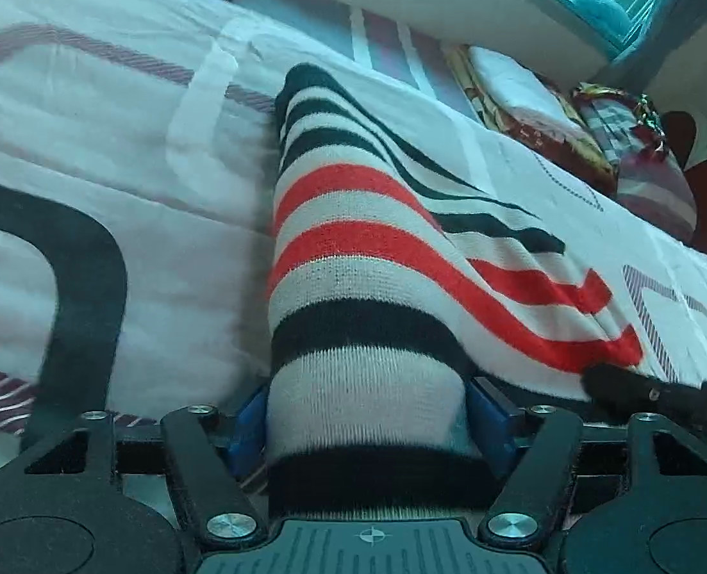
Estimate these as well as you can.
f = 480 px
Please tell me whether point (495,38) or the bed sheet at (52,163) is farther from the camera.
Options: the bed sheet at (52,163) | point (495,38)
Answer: point (495,38)
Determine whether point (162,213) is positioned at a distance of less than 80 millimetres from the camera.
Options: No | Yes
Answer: No
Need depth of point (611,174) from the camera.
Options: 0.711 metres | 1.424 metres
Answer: 1.424 metres
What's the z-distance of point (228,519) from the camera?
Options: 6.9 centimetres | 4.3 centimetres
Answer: 6.9 centimetres
